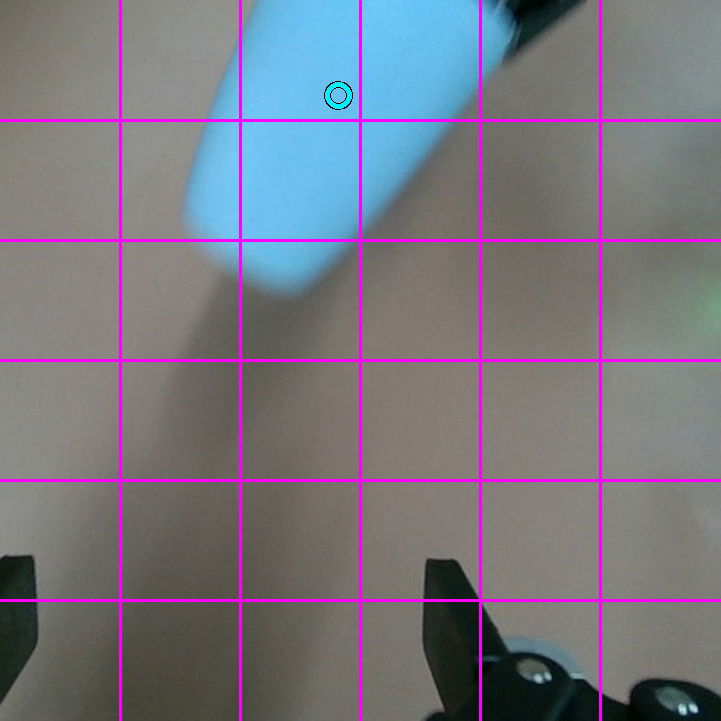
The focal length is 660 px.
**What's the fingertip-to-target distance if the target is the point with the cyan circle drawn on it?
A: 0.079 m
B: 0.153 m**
B

